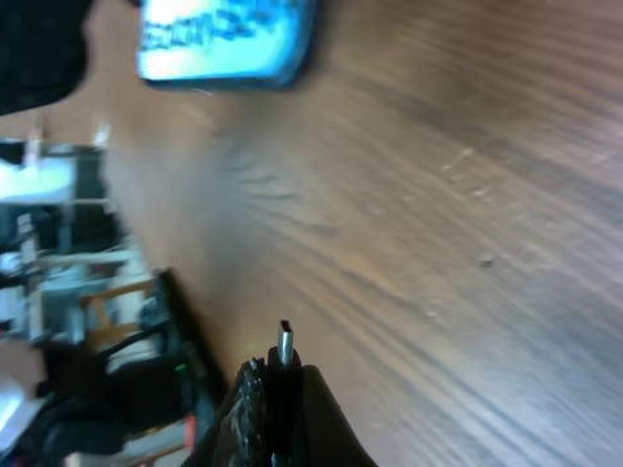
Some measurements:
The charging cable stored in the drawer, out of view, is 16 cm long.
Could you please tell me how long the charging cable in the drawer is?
16 cm
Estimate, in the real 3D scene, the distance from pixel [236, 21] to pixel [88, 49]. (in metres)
0.167 meters
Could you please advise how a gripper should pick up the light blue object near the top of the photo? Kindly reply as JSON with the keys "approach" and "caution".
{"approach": "Move above it, align the jaws with two opposite sides, and close them gently.", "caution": "Part of it is out of view, so please check its full shape before gripping."}
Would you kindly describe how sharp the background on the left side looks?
The background on the left looks blurry and out of focus.
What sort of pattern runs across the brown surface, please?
Wood grain with darker streaks
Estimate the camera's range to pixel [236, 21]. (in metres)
Depth: 0.076 meters.
